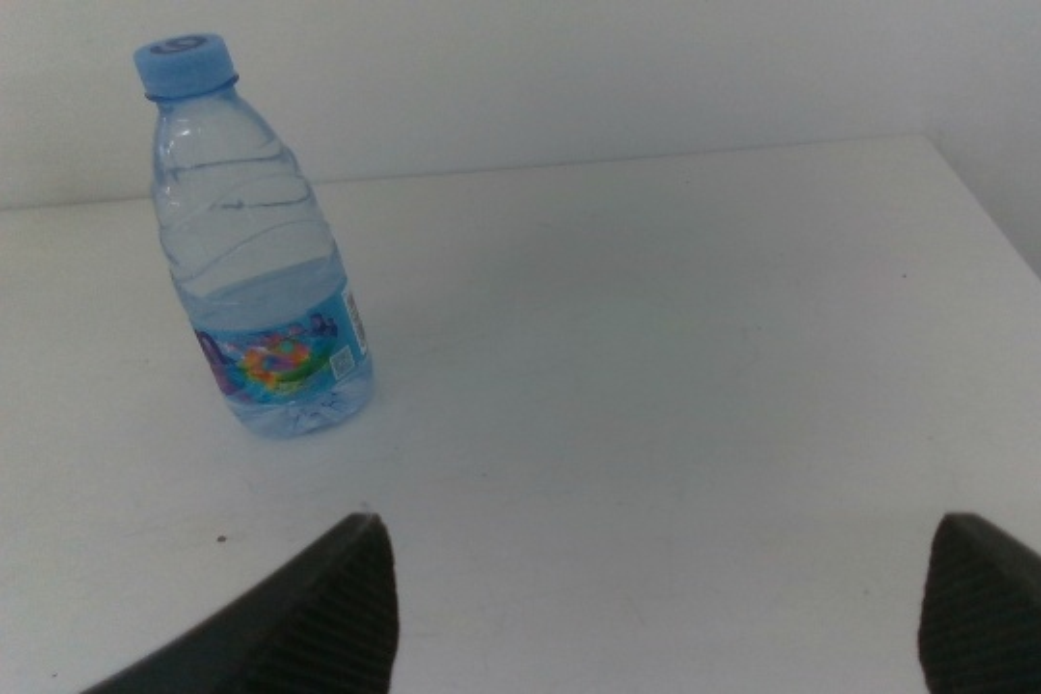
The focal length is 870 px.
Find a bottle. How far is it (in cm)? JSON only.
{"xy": [259, 278], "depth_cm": 33.9}
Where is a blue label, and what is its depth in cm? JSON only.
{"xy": [276, 365], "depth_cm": 35.6}
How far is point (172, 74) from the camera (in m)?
0.305
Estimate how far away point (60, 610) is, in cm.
31.1
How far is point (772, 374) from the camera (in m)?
0.397
